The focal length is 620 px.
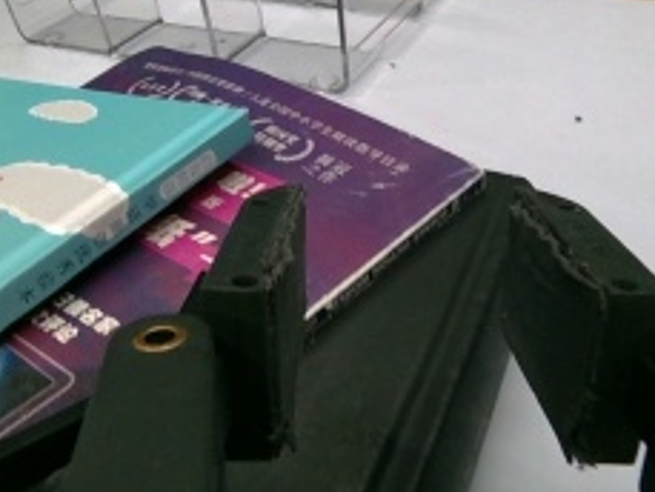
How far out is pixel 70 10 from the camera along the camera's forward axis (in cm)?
40.5

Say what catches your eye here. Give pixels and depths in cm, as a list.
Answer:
- black book (424, 358): 14.4 cm

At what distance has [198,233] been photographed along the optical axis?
173 millimetres

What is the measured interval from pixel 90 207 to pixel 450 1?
0.31 metres

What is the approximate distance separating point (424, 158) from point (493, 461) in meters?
0.09

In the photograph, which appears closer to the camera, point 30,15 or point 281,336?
point 281,336

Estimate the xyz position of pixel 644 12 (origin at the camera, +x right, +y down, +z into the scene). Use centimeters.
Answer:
(18.8, -13.8, 35.2)

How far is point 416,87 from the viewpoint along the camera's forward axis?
31.3 cm

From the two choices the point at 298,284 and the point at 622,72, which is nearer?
the point at 298,284

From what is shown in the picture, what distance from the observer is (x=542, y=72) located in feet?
1.02

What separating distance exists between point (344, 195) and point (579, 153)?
0.13 m

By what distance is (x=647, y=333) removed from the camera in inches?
2.78

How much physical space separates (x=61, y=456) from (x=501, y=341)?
11.7 cm

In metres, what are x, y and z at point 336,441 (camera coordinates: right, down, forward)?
(0.002, 0.041, 0.132)

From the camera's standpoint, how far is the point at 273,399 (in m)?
0.08

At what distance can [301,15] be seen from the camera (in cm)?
39.2

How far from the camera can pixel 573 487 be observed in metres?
0.16

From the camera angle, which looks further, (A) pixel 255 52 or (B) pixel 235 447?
(A) pixel 255 52
